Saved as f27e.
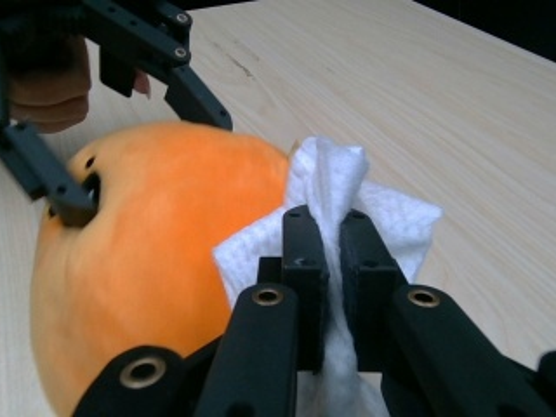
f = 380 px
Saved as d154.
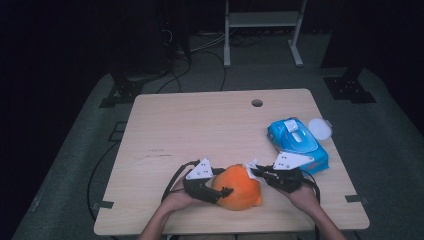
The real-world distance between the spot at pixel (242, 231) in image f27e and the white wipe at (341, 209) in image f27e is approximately 1.0 inches.
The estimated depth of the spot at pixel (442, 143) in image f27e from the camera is 12.3 inches.
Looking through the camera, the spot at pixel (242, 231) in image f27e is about 3.9 inches away.
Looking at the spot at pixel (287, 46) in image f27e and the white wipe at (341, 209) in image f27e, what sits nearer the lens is the white wipe at (341, 209) in image f27e.
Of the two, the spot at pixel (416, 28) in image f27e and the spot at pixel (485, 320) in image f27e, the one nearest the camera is the spot at pixel (485, 320) in image f27e.
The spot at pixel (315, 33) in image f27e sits 18.5 inches from the camera.
